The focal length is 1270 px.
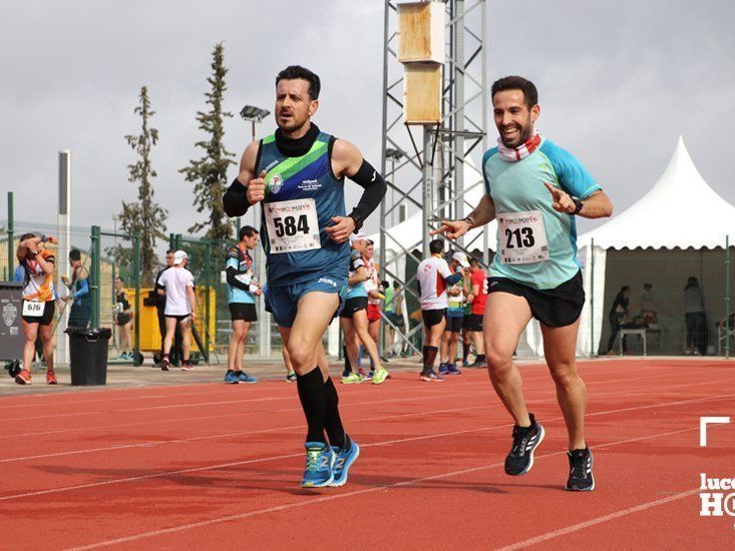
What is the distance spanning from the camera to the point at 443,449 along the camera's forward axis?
899 centimetres

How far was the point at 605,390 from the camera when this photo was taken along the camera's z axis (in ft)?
54.6

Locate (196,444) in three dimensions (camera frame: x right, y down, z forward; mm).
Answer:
(-1291, 1272, 9543)

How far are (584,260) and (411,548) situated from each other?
85.4 ft

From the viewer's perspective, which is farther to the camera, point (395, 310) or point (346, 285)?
point (395, 310)

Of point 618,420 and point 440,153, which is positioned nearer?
point 618,420

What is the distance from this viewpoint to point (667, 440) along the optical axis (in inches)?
377

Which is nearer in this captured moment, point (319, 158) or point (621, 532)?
point (621, 532)

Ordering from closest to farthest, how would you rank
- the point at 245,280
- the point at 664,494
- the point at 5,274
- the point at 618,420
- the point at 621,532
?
1. the point at 621,532
2. the point at 664,494
3. the point at 618,420
4. the point at 245,280
5. the point at 5,274

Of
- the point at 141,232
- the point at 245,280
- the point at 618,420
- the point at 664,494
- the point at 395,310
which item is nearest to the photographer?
the point at 664,494

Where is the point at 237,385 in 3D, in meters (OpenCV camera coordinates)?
(-1.83, 1.54, 17.79)

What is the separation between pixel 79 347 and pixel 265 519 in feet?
39.1

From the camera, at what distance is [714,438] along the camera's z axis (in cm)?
967

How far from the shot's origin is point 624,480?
23.7 ft

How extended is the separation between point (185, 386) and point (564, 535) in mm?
12657

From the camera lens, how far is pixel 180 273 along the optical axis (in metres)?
21.0

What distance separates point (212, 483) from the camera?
23.7ft

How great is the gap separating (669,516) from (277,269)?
257 centimetres

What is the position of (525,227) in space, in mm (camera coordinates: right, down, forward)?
(862, -259, 6892)

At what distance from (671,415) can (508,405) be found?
221 inches

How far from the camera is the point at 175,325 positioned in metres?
22.1

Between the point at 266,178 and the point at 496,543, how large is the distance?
2743 millimetres

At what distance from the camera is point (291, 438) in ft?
32.6
